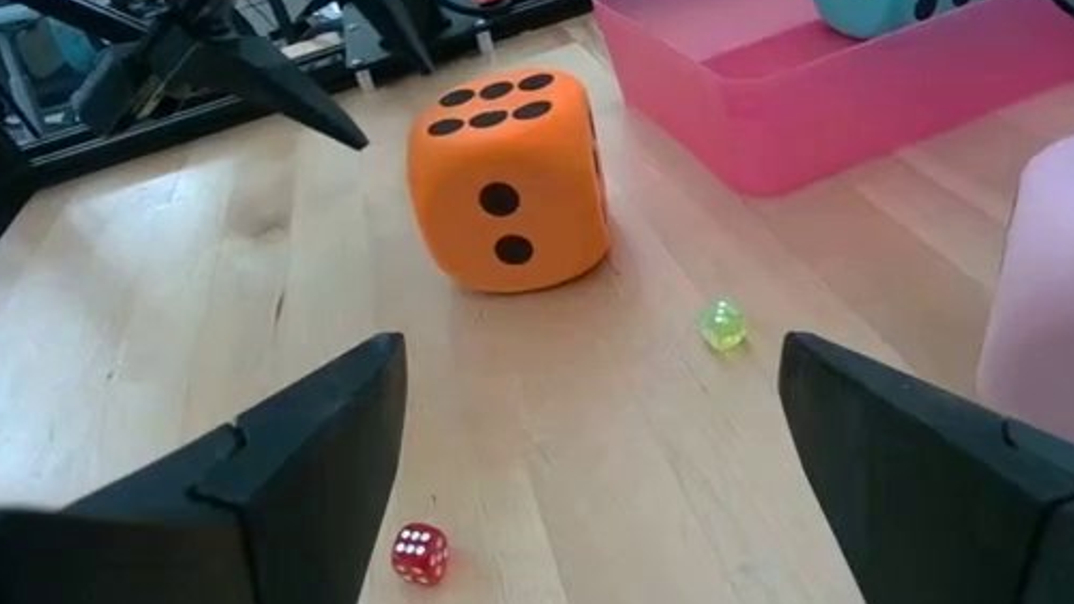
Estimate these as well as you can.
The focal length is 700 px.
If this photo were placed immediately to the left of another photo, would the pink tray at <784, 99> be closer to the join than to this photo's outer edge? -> yes
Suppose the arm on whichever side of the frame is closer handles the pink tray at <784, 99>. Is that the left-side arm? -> no
